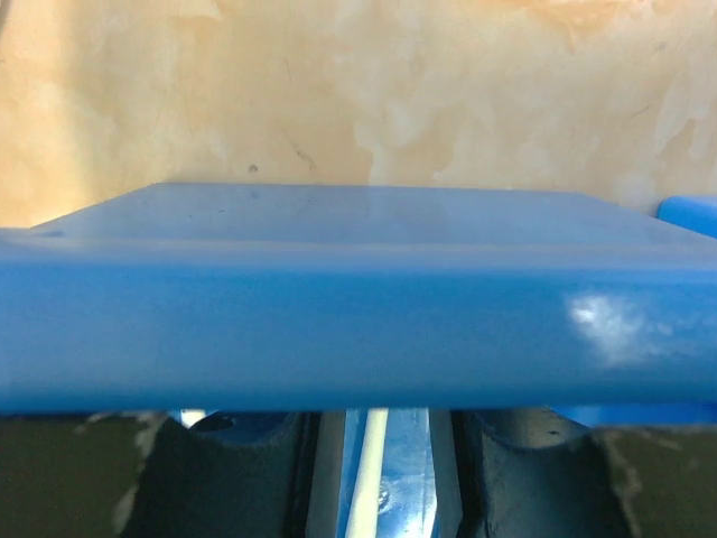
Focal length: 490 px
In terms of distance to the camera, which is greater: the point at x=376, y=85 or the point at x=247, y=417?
the point at x=376, y=85

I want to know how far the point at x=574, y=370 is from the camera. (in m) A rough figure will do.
0.06 m

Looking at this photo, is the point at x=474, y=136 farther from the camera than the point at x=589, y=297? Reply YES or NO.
YES

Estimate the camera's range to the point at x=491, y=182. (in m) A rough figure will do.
0.14 m

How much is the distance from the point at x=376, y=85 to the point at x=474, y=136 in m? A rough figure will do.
0.03 m

